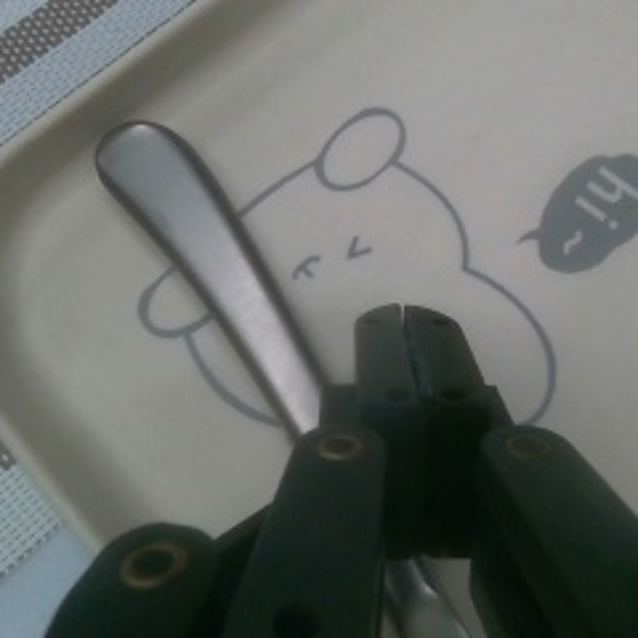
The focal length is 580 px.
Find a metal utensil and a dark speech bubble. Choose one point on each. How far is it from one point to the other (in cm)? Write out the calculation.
Metal utensil: pixel (155, 176), depth ≈ 11.7 cm
Dark speech bubble: pixel (602, 203), depth ≈ 12.1 cm
Offset across the image ≈ 9.3 cm
Depth offset = 12.1 − 11.7 = 0.4 cm
Total distance = √(offset across the image² + depth offset²) = √(9.3² + 0.4²) = 9.3 cm
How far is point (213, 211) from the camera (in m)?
0.12
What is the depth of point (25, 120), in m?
0.12
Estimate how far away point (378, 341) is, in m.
0.09
